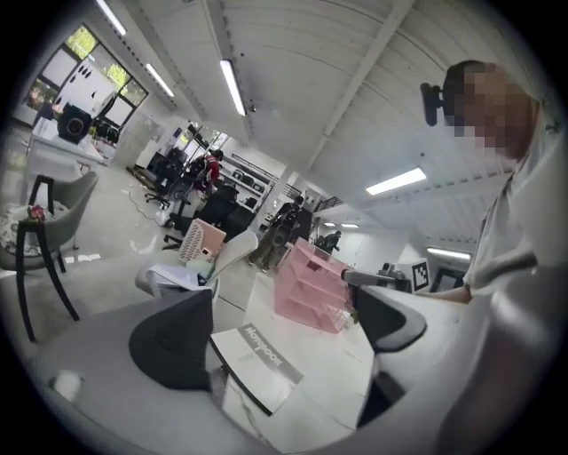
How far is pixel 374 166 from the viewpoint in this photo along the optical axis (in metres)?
2.136

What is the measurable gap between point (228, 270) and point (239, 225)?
0.802 metres

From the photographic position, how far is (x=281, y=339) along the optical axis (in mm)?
320

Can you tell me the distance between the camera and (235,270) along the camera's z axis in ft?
7.049

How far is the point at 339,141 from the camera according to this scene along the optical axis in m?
2.112

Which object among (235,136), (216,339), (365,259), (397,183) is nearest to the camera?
(216,339)

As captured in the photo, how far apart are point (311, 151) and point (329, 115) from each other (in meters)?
1.207

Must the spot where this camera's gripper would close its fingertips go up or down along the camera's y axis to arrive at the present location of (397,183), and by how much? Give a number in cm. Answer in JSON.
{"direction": "up", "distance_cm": 69.5}

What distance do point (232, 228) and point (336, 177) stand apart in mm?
2858

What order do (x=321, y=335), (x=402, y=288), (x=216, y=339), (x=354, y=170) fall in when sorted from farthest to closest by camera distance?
1. (x=354, y=170)
2. (x=321, y=335)
3. (x=216, y=339)
4. (x=402, y=288)

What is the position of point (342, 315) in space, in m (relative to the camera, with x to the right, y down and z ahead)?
(0.236, 0.370, 0.471)

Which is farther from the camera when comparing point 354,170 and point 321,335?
point 354,170

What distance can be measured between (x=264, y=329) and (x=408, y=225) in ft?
14.438

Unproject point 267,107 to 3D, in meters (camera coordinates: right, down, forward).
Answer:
(-0.350, -2.334, 2.129)

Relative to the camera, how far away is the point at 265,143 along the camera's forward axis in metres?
3.531

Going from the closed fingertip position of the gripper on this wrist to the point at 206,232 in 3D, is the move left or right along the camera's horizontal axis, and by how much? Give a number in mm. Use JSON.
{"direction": "left", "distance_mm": 571}

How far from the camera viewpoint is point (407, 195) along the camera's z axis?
2.123 m

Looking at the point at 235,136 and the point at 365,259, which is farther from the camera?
the point at 365,259

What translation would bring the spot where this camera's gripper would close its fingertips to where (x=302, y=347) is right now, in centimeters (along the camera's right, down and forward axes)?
(4.4, 31.7, 21.5)

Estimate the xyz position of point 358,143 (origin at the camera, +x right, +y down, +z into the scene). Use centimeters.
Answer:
(124.5, -139.5, 188.7)

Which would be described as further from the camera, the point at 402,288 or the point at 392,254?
the point at 392,254

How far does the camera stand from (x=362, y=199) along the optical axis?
351.5 centimetres

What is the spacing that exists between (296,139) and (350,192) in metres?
2.074

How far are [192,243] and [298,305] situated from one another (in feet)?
2.688

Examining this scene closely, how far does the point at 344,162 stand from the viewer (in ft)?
8.425

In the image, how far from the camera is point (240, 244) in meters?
0.801

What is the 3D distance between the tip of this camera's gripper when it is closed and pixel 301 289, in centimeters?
38.4
